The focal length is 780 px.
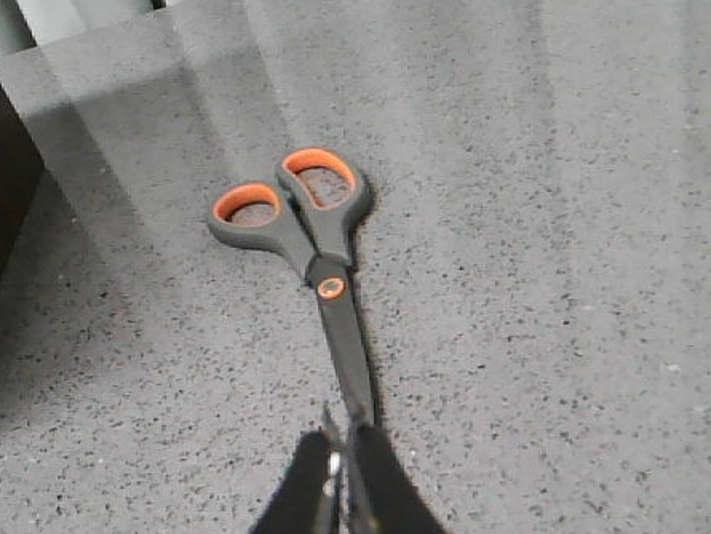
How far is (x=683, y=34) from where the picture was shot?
0.43 m

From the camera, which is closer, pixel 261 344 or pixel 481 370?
pixel 481 370

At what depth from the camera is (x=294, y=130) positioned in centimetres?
45.4

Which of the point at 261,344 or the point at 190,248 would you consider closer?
the point at 261,344

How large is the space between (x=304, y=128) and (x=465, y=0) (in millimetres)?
172

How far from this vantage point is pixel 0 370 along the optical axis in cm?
34.2

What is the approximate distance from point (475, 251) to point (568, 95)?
13.0 cm

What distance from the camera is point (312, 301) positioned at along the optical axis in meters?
0.33

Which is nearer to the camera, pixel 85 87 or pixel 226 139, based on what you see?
pixel 226 139

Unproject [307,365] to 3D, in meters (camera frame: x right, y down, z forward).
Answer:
(-0.018, 0.037, 0.297)

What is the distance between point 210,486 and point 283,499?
0.601 ft

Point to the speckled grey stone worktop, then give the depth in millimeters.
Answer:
(623, 226), 315 millimeters

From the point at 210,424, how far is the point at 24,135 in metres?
0.28

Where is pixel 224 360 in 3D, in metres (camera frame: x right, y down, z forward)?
(-0.052, 0.037, 0.311)

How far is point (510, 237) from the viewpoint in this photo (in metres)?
0.33

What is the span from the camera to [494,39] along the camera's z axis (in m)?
0.48

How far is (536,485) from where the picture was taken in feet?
0.76

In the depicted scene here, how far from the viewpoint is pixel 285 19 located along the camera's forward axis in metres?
0.60
